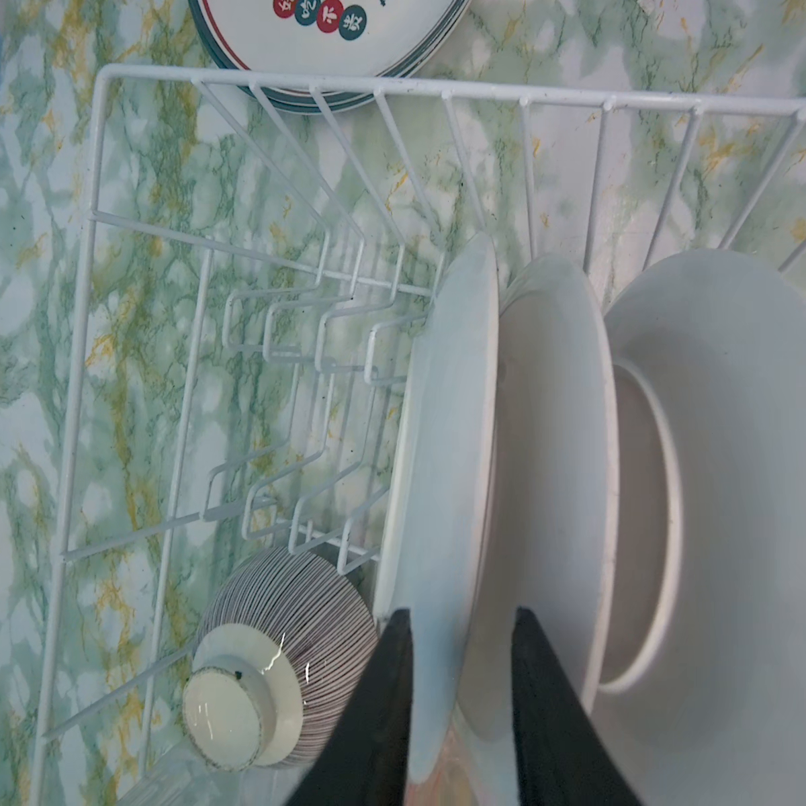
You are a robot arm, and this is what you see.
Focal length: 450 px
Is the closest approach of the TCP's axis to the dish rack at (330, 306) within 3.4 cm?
no
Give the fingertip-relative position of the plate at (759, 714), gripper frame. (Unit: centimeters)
right by 6.3 cm, down by 1.4 cm, back by 0.8 cm
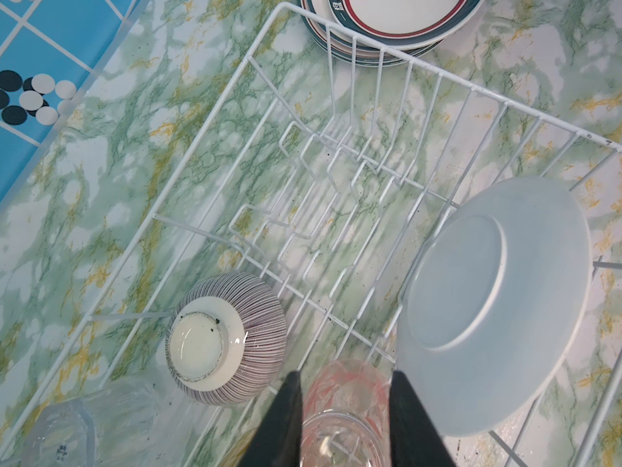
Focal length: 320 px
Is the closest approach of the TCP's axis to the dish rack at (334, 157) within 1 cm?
no
